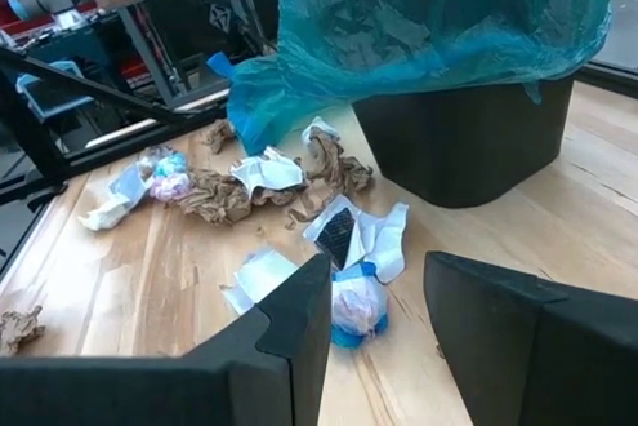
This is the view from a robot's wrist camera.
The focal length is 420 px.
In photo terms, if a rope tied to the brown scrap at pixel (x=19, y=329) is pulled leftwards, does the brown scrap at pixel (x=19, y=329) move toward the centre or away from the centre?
away from the centre
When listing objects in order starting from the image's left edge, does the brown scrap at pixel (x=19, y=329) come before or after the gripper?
before
